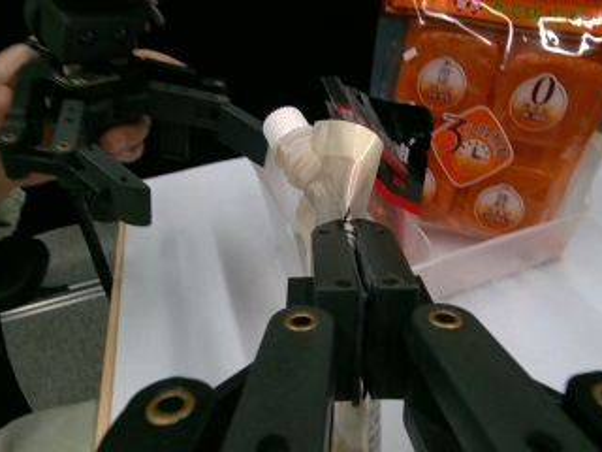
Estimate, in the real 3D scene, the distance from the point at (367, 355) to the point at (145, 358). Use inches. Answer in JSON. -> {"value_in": 9.8}
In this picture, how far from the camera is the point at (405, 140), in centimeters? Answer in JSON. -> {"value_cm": 23.4}
